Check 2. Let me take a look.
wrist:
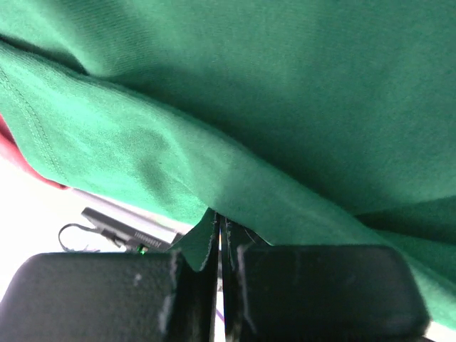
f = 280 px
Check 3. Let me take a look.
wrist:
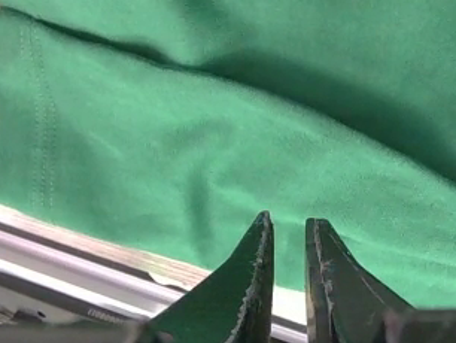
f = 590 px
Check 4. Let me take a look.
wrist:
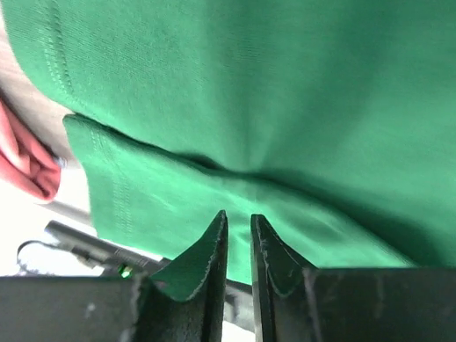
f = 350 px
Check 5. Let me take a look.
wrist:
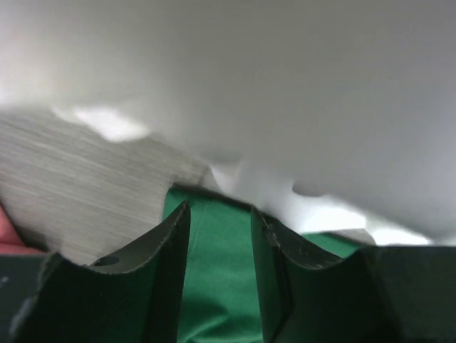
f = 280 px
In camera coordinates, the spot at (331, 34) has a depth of 10 cm.
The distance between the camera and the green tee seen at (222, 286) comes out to 19 cm.
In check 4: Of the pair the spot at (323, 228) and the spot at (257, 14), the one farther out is the spot at (323, 228).
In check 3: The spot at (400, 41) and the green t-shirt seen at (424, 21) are 1 cm apart.
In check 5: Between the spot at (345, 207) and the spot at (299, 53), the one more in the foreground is the spot at (299, 53).
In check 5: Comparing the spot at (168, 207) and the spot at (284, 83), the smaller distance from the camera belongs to the spot at (284, 83).
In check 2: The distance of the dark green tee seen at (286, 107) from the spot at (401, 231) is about 7 cm.
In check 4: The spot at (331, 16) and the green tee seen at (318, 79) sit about 2 cm from each other.
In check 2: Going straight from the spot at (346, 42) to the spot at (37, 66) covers 12 cm.
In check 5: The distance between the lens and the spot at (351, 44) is 11 cm.
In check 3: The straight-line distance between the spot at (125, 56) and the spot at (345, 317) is 15 cm.
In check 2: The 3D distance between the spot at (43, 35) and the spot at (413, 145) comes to 14 cm.
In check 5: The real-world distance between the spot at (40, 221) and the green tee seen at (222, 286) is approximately 13 cm.
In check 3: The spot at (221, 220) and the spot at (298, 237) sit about 4 cm from each other.
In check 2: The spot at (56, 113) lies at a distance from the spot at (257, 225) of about 11 cm.
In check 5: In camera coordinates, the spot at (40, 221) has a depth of 18 cm.
